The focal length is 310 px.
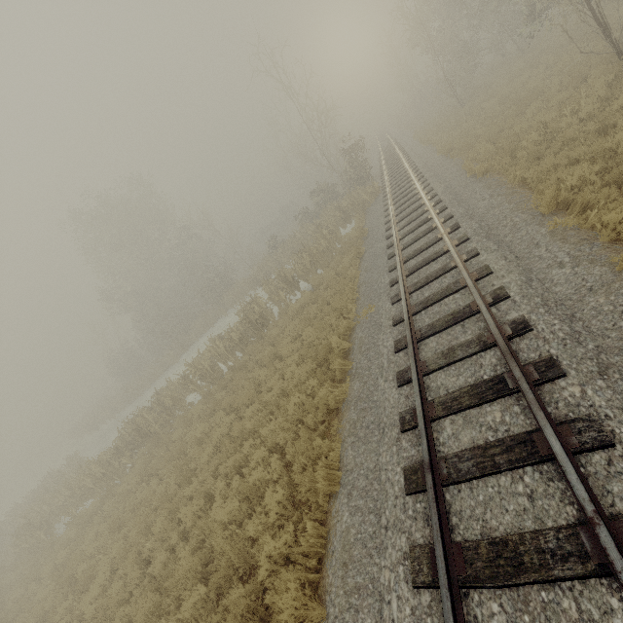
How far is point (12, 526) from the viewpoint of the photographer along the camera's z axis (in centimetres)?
2395

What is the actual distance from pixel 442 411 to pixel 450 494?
49.0 inches

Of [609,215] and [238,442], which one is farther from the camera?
[238,442]

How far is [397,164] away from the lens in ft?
77.6

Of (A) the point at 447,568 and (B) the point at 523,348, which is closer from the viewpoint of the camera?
(A) the point at 447,568

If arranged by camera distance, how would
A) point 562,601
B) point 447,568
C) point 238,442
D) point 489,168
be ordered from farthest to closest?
point 489,168, point 238,442, point 447,568, point 562,601

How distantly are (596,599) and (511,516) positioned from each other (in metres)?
0.85

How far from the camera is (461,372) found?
536 centimetres

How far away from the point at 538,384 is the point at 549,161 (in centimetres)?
754

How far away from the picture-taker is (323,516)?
19.1 feet

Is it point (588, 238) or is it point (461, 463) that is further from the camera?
point (588, 238)

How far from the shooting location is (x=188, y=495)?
392 inches

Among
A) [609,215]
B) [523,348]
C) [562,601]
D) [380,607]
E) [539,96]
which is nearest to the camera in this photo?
[562,601]

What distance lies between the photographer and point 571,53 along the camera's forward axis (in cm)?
1426

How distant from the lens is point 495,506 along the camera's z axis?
3615mm

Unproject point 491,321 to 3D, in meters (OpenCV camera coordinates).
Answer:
(3.11, 0.18, 5.40)

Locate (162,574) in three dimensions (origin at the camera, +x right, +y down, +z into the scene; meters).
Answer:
(-3.58, 6.31, 7.46)

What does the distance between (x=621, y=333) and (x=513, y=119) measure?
13825 mm

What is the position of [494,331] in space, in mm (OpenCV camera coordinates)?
(3046, 333, 5199)

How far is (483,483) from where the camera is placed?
3.88 m

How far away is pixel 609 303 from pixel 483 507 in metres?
3.52

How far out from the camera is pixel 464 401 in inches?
190
